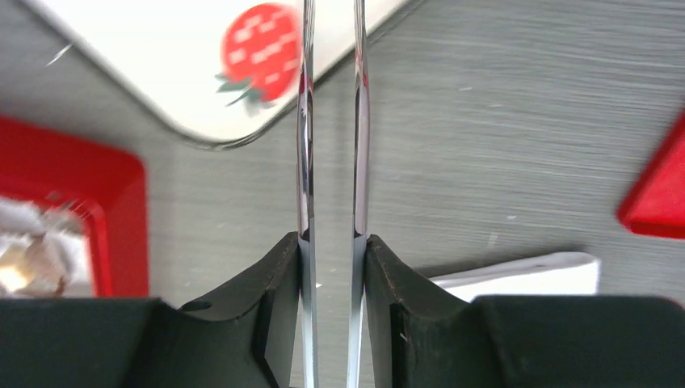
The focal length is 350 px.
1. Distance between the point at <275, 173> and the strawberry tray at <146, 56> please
102 millimeters
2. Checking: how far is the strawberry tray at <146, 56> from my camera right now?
197 millimeters
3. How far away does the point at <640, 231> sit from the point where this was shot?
247 millimeters
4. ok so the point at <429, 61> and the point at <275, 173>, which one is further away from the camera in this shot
the point at <275, 173>
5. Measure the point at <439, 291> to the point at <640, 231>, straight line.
253 millimeters
